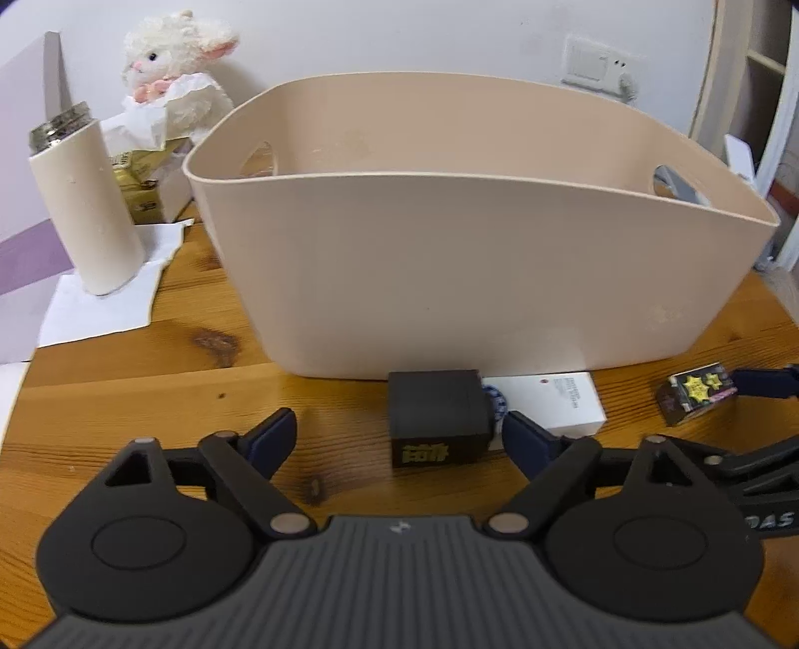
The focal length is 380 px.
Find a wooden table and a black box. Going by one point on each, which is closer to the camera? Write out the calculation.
Wooden table: pixel (150, 400), depth ≈ 18.0 cm
Black box: pixel (439, 420), depth ≈ 14.8 cm
Compare the depths: 14.8 < 18.0
Closer to the camera: black box
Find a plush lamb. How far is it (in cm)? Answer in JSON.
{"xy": [175, 65], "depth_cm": 28.1}
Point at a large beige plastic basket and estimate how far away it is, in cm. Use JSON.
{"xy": [474, 260], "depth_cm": 12.0}
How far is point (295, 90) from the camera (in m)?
0.22
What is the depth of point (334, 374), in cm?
18.1
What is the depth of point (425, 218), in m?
0.11
